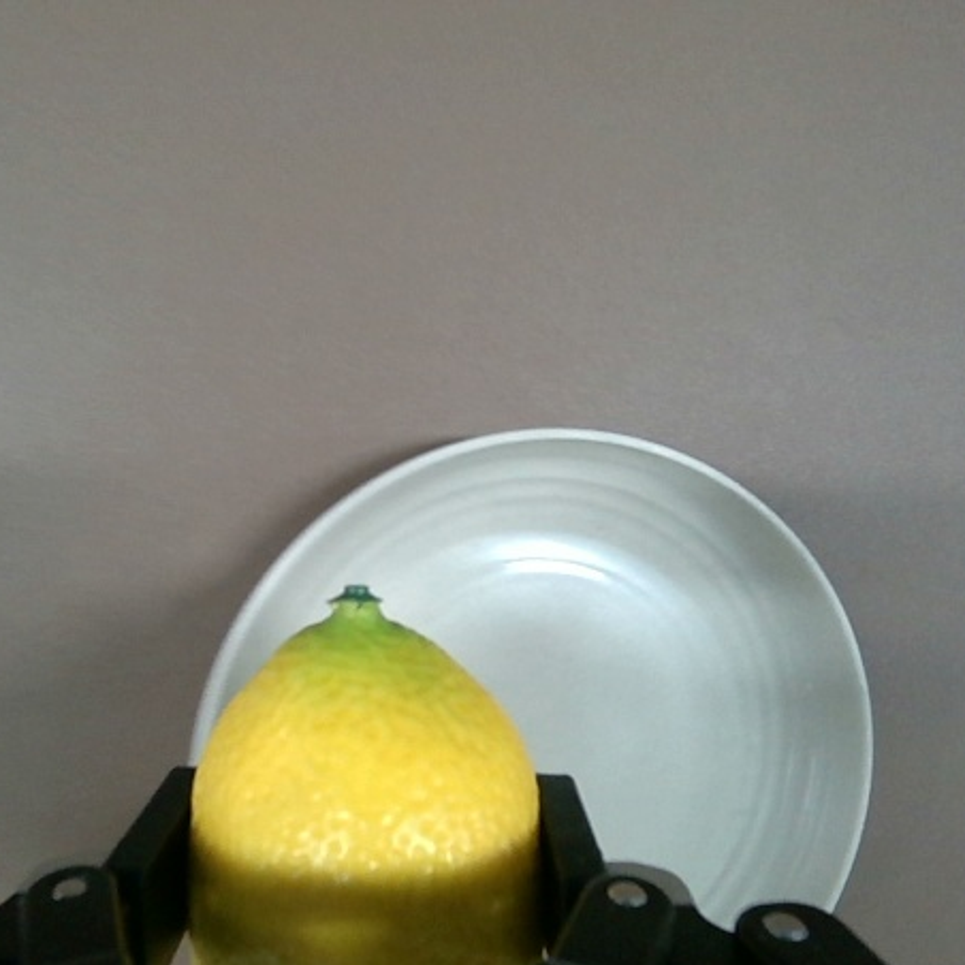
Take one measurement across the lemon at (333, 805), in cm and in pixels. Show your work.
Real size ≈ 5.4 cm
Edge pixels: (193, 805), (539, 805)
Size in pixels = 539 - 193 = 346 px
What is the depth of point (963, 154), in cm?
26.7
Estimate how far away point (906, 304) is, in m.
0.27
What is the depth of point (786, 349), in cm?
26.1
